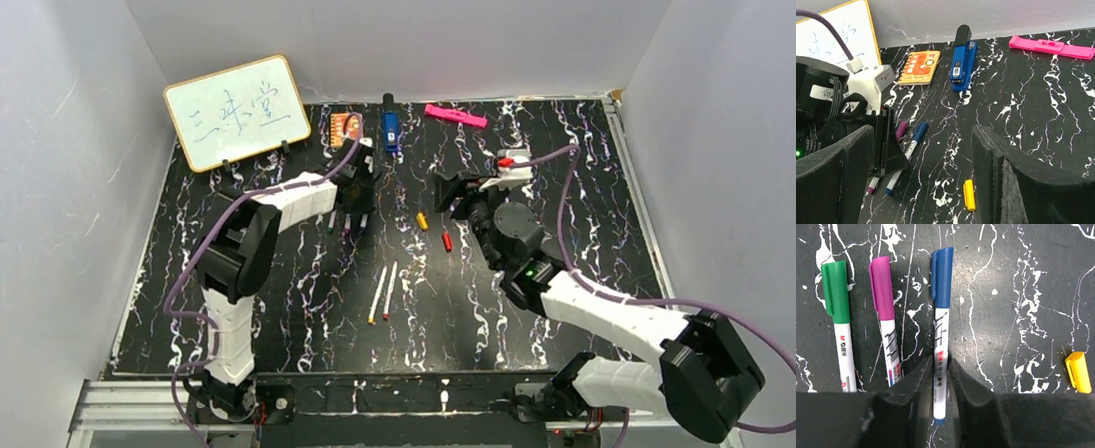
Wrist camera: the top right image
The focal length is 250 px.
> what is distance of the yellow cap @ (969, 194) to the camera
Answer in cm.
The camera is 35.8 cm from the yellow cap @ (969, 194).
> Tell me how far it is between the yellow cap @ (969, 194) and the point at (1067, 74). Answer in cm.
I'd say 27.4 cm.
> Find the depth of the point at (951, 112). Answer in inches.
Somewhere near 18.7 in.
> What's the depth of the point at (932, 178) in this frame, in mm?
Looks like 401 mm.
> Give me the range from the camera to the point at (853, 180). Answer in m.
0.107 m from the camera.
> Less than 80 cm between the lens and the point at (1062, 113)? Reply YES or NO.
YES
